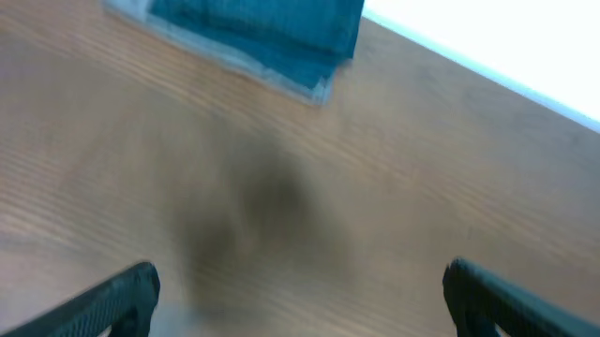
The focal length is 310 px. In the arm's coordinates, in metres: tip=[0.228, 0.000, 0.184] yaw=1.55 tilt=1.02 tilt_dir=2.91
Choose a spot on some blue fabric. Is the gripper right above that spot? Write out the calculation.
Blue fabric: pixel (296, 34)
Spot straight below the gripper: (223, 319)
Error right in the image ≈ 0.041 m
Error up in the image ≈ 0.327 m
Image right, in the arm's axes = (cos(yaw), sin(yaw)) = (cos(1.55), sin(1.55)) = (0.021, 1.000)
Image up, in the arm's axes = (-sin(yaw), cos(yaw)) = (-1.000, 0.021)
Move = error right * image right + error up * image up = 0.041 * (0.021, 1.000) + 0.327 * (-1.000, 0.021) = (-0.326, 0.048) m
Target = tip + move = (0.228, 0.000) + (-0.326, 0.048) = (-0.098, 0.048) m
Length of the move = sqrt((-0.326)^2 + 0.048^2) = 0.330 m
Lined up (within 0.02 m)? 0.330 >= 0.02, so no
